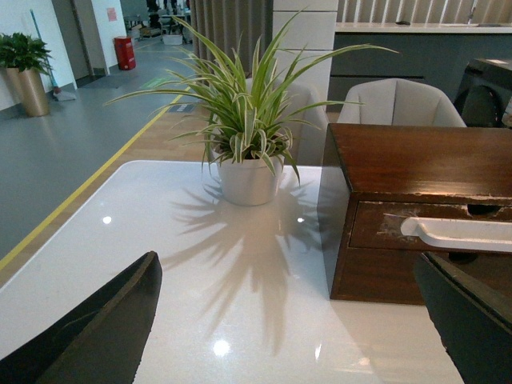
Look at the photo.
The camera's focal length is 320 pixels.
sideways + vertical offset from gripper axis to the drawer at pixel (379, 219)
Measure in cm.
15.2 centimeters right, 16.3 centimeters down
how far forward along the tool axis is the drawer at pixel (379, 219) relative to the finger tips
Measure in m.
Approx. 0.264 meters
